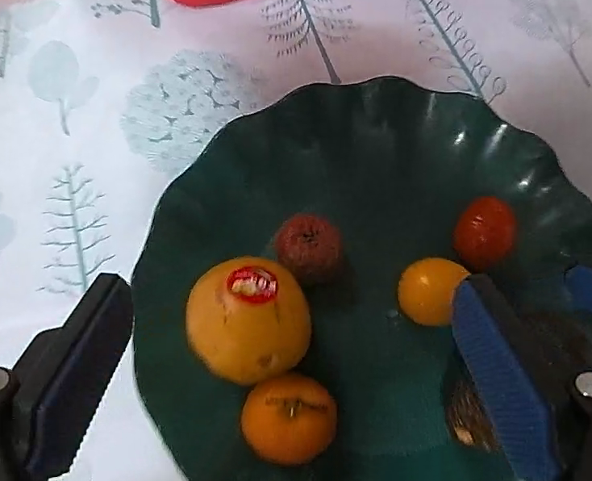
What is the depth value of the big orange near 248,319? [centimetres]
18.8 centimetres or so.
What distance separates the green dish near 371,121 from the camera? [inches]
Maybe 10.2 inches.
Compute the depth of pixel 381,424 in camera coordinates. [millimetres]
The camera is 224 millimetres from pixel 381,424.
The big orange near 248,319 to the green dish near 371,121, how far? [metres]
Around 0.130 metres, point to point.
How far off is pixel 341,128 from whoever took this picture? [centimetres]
25.7 centimetres, roughly.
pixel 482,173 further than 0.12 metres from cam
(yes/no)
yes
